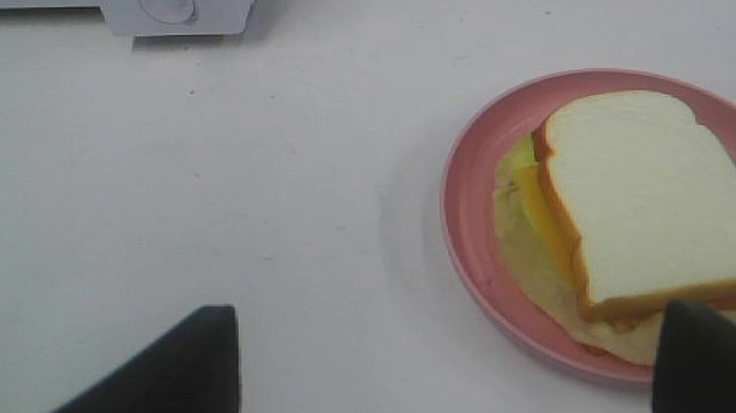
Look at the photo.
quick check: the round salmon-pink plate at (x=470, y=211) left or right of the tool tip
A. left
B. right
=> B
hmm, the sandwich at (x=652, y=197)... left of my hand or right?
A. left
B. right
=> B
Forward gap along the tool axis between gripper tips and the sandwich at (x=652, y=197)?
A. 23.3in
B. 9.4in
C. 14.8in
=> B
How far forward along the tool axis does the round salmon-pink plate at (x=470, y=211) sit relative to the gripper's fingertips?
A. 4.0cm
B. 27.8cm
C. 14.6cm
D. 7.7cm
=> B
